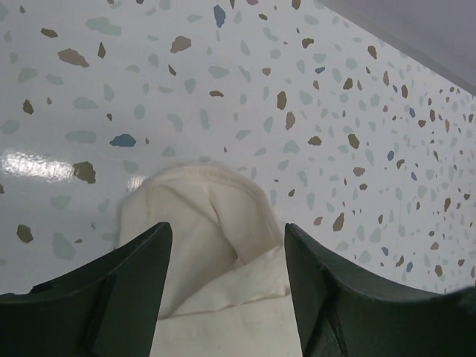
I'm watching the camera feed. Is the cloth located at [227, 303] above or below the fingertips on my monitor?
below
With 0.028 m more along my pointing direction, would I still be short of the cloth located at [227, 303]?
no
